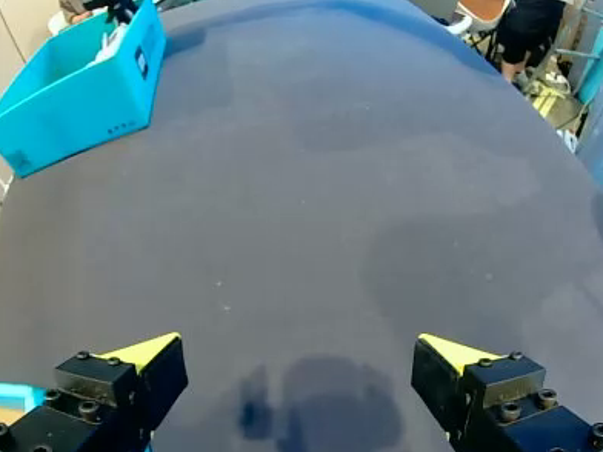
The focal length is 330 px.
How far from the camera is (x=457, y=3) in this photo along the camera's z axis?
1.17 m

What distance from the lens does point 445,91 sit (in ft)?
1.51

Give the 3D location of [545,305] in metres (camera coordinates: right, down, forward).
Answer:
(0.257, 0.086, 0.266)

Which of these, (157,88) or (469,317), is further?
(157,88)

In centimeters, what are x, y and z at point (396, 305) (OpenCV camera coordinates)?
(8.8, 7.4, 28.9)

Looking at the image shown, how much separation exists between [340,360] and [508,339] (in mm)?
166

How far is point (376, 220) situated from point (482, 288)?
0.13m

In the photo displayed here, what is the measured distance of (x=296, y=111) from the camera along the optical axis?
1.472ft

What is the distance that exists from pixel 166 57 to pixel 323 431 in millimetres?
728

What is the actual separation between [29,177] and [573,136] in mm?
1634

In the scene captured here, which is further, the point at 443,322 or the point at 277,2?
the point at 277,2

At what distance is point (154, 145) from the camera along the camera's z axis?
43.9 cm

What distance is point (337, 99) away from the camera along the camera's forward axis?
0.46 meters

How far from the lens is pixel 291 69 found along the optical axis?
0.52 metres

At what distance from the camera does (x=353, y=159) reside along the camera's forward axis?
0.39 m

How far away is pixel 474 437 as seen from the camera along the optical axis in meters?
0.06

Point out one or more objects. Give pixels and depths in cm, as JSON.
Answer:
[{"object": "matte dark table", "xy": [320, 148], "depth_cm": 40.3}]

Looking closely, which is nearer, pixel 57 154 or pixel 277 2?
pixel 57 154
